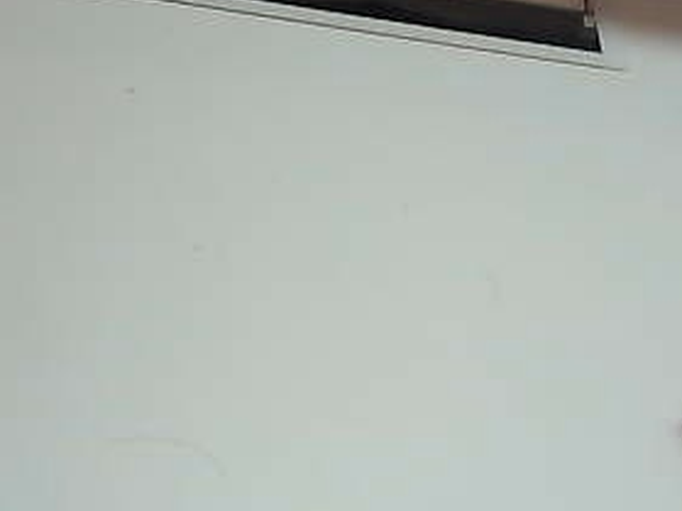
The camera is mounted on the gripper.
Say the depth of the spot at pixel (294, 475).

about 279 millimeters

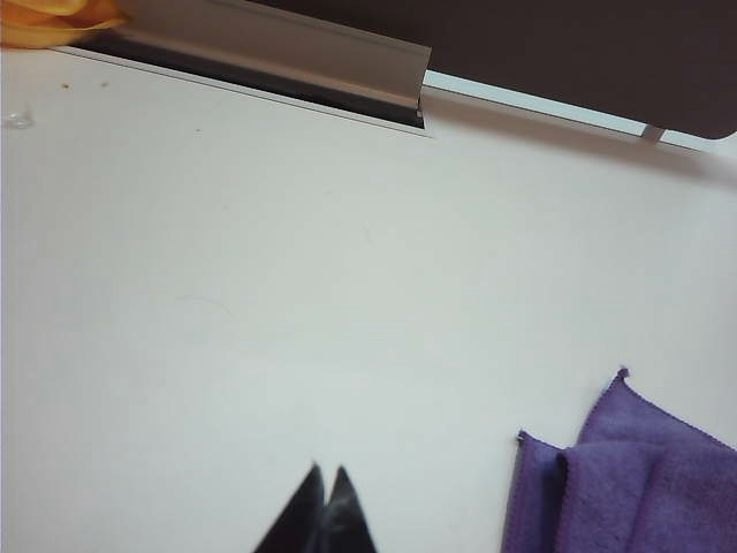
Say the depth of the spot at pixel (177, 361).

about 243 millimeters

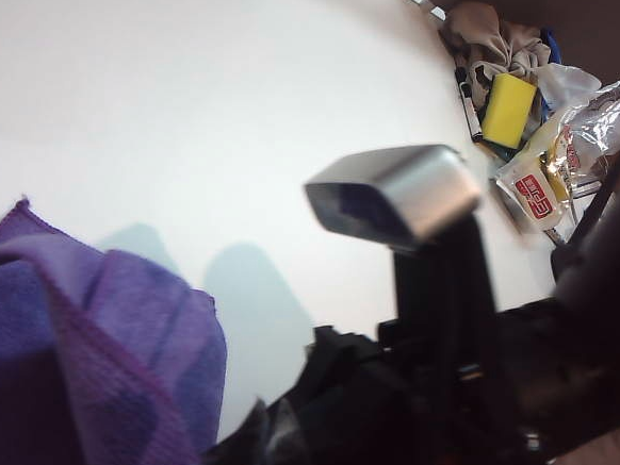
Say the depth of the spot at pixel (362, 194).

about 154 millimeters

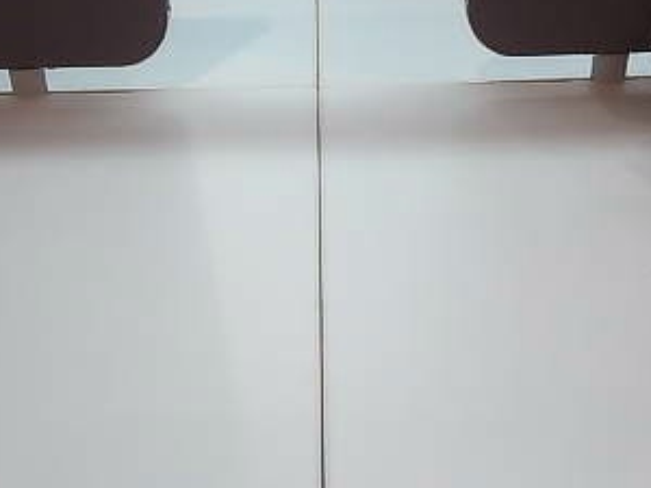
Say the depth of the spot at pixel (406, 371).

about 388 millimeters

